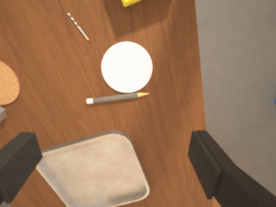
point (227, 66) to the tray at (95, 170) depth separation: 86cm.
more distant of the pencil at (115, 97) / point (238, 30): Point (238, 30).
more distant of point (6, 109) / point (90, 42): Point (6, 109).
the tray at (95, 170) / the pencil at (115, 97) distance: 21cm.
the coaster at (126, 66) distance from viewpoint: 29cm.
point (1, 107) camera depth: 30cm.
farther of point (131, 4) and point (51, 161): Point (51, 161).
